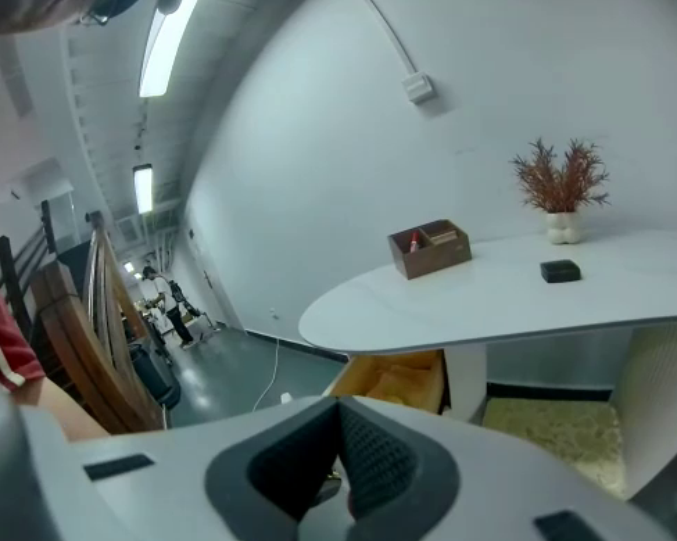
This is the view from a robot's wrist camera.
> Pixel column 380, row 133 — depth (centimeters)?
78.3 centimeters
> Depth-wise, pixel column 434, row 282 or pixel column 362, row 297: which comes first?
Pixel column 434, row 282
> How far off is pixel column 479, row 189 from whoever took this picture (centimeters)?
63.1 centimeters
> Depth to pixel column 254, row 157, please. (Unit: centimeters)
136.4 centimeters
